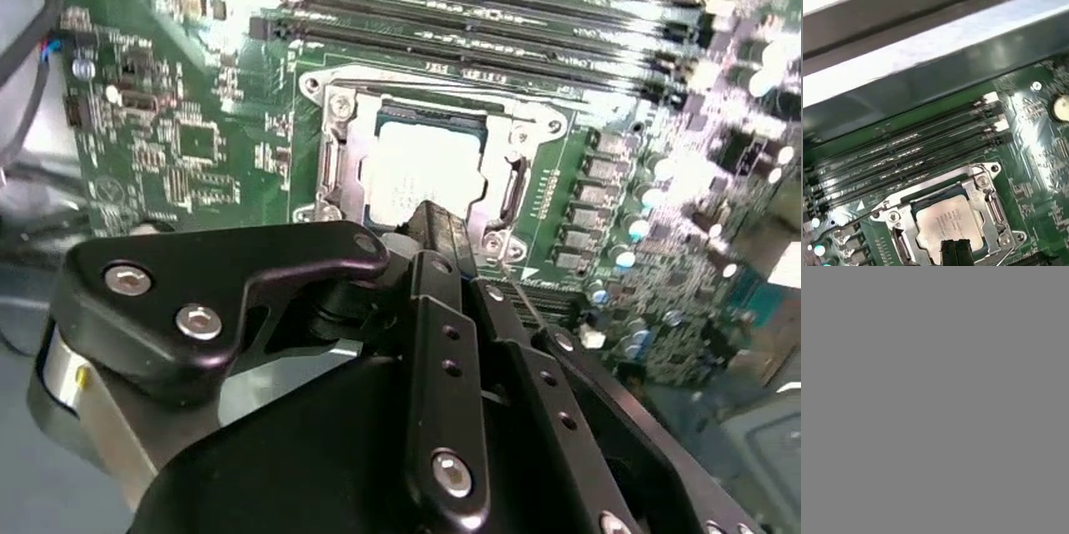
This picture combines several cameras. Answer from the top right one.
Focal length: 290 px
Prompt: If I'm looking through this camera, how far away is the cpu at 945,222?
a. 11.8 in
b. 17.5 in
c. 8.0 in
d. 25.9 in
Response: c.

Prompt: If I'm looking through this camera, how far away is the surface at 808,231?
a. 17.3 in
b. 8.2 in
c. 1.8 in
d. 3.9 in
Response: b.

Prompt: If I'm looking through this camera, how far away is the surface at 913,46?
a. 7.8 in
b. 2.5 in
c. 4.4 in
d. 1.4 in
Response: b.

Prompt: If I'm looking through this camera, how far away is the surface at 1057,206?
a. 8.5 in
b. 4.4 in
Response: a.

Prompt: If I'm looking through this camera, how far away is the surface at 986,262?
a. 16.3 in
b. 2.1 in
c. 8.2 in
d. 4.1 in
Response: c.

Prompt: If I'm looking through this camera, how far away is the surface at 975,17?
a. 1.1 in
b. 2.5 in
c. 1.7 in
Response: b.

